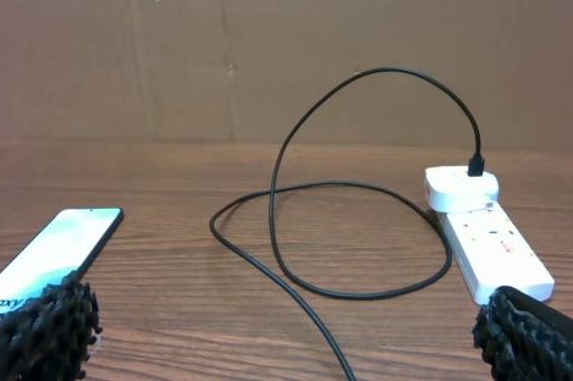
What's the left-right separation from the fingertips to the phone at (60, 253)? In centimeters, please.
Something like 23.4 cm to the left.
How far in front of the tool tip does the phone at (60, 253) sit along the gripper's axis, ignoring sideways offset? In centimeters, please.
24.0 cm ahead.
